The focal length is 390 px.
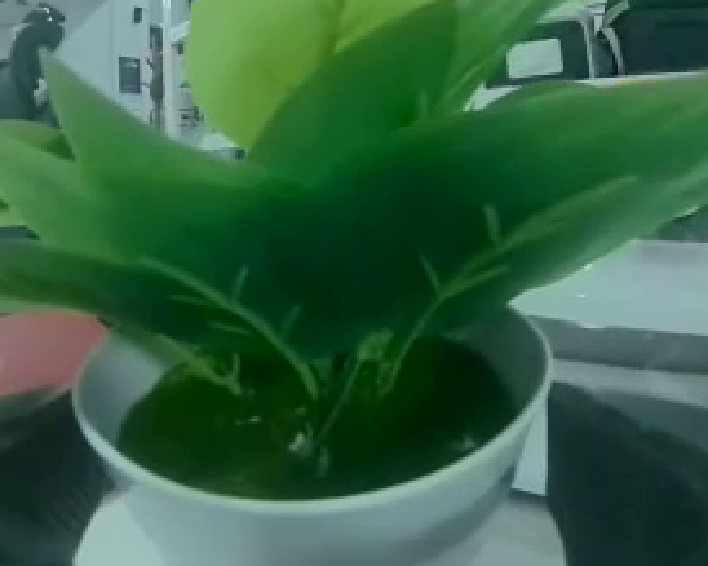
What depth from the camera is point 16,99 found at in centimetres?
40.7

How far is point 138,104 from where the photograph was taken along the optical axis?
380.8cm

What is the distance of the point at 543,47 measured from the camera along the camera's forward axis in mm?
689

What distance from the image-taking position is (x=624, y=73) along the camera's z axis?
2.063ft

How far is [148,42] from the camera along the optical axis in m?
3.732

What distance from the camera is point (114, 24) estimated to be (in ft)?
10.877
